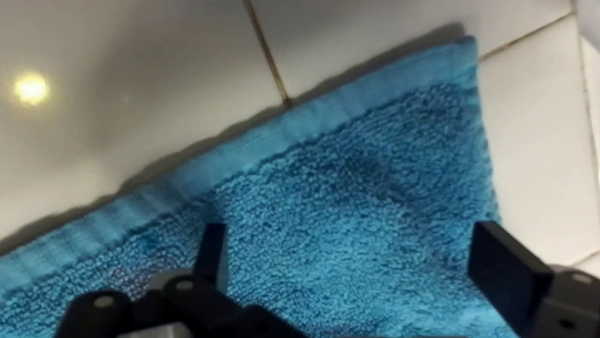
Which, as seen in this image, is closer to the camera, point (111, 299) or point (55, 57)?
point (111, 299)

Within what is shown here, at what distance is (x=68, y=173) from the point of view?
0.471 feet

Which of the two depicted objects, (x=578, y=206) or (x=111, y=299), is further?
(x=578, y=206)

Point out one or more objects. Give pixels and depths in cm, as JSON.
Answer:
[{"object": "cloth", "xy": [361, 160], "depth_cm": 16.5}]

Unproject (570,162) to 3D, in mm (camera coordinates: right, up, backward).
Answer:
(111, 2, -197)

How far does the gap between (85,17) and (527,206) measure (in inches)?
7.20

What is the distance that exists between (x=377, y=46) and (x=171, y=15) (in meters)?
0.069

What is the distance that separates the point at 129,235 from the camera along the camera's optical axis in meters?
0.152

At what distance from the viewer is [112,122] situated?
5.62 inches

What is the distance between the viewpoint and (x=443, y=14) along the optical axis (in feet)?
0.531

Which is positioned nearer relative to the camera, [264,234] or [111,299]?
[111,299]

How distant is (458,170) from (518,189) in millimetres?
36

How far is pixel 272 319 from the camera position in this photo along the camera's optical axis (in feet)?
0.305

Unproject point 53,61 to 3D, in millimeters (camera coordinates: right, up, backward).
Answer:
(-74, 32, -133)

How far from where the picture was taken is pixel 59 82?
13.5 centimetres

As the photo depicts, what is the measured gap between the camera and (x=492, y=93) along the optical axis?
0.581 feet

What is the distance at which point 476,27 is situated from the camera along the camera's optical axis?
167 mm

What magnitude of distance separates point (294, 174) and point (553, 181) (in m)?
0.114
